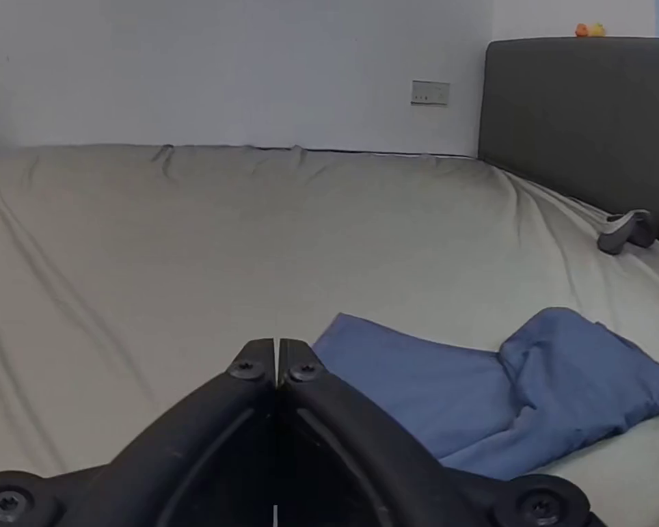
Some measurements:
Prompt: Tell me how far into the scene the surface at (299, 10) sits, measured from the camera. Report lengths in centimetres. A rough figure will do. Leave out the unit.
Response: 120

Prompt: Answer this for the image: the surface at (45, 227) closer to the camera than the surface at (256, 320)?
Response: No

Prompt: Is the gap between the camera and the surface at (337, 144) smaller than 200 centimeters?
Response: Yes

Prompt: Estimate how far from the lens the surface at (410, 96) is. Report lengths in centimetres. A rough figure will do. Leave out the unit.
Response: 144

